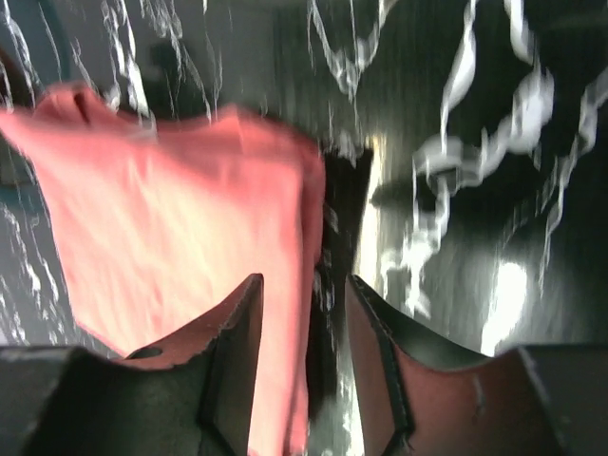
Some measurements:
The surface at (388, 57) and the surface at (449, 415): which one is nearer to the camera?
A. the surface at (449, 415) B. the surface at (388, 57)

A

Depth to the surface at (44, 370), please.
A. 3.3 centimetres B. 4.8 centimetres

A

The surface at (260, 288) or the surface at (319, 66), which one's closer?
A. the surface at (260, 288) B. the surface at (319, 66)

A

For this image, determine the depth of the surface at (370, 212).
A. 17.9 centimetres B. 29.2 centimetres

A

